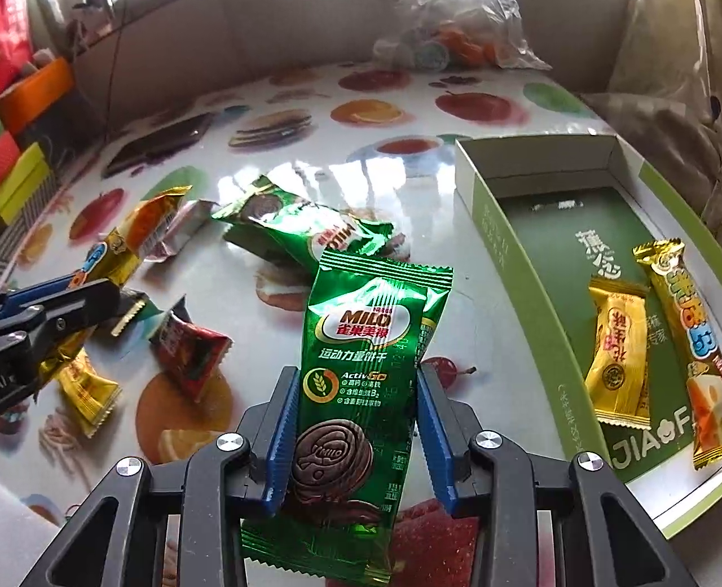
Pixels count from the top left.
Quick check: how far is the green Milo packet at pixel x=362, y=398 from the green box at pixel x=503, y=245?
109 mm

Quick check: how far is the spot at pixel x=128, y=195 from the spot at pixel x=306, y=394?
336 mm

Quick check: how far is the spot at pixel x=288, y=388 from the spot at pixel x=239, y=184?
224 mm

